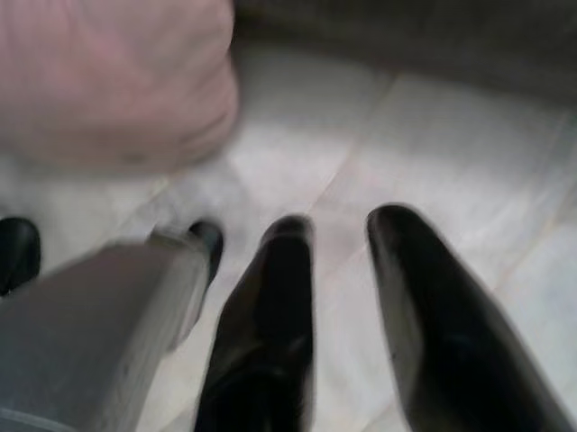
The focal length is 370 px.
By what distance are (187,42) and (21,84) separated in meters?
0.147

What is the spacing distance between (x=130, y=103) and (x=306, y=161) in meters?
0.356

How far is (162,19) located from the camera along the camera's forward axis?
0.292 m

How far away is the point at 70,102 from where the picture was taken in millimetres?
334

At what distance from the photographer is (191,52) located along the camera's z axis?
0.347 meters

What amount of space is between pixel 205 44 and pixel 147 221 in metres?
0.383

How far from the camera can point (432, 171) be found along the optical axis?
0.681m

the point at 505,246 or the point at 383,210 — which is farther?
the point at 505,246

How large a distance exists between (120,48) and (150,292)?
227 mm

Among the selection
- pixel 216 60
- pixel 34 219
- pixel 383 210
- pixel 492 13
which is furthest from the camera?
pixel 34 219

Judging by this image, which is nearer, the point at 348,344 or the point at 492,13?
the point at 492,13

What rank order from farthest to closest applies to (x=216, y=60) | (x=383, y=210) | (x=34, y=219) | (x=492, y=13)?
(x=34, y=219) > (x=216, y=60) > (x=492, y=13) > (x=383, y=210)

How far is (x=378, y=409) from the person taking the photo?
0.702 metres

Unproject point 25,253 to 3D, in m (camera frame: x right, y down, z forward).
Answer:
(-0.431, 0.073, 0.590)

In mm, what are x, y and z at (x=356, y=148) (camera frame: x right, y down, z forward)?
(123, -110, 664)

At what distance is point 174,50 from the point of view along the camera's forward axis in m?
0.328

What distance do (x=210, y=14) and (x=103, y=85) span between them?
116mm

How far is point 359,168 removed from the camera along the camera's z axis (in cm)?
66.7

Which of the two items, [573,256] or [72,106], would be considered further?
[573,256]

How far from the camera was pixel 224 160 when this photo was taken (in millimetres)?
645

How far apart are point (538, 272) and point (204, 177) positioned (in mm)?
653

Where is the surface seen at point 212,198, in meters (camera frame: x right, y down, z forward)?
(-0.137, -0.019, 0.649)

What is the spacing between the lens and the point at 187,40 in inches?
12.85
